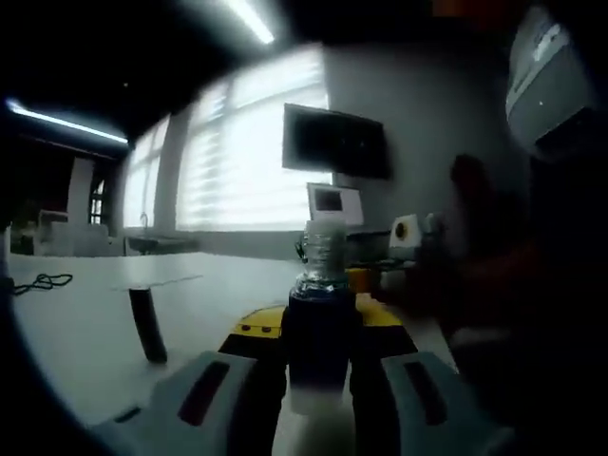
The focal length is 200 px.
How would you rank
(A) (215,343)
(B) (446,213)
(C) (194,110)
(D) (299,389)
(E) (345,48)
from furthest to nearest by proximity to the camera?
(C) (194,110)
(E) (345,48)
(B) (446,213)
(A) (215,343)
(D) (299,389)

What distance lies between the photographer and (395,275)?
207 mm

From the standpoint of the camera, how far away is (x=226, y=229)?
163.0 centimetres

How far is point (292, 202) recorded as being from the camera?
4.697 ft

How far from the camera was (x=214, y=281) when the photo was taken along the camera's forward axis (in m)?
0.501

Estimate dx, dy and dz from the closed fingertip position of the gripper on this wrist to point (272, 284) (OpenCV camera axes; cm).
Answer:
(-9.7, 12.0, 38.0)

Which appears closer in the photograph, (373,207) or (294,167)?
(294,167)

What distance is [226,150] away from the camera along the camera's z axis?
1.721m

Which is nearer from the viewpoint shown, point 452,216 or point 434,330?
point 434,330

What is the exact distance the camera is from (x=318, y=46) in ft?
4.792

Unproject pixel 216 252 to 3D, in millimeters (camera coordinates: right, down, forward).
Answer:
(-845, 295, 1661)

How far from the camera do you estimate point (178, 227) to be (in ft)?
6.207

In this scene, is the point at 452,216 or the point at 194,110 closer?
the point at 452,216

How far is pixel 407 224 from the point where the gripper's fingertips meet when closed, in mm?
196

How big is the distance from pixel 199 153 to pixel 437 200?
222.5 cm

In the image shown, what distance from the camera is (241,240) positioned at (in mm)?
1562

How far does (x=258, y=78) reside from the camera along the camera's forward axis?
66.89 inches

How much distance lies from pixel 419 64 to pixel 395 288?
1793 millimetres

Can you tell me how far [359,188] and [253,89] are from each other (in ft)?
5.021

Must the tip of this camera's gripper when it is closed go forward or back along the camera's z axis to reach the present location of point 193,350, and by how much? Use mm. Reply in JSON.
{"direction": "forward", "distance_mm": 41}

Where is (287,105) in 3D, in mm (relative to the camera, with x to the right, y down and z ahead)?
(-119, -595, 936)

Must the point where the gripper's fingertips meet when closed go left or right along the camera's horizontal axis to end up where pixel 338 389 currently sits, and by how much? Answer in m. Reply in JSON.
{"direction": "right", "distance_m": 0.020}

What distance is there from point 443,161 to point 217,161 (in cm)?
188.7

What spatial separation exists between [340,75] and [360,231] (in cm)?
127.5

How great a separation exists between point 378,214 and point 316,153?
0.512 metres

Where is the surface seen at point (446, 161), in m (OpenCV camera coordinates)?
(0.846, -0.357, 1.011)

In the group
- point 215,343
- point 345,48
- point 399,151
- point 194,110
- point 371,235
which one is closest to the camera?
point 215,343
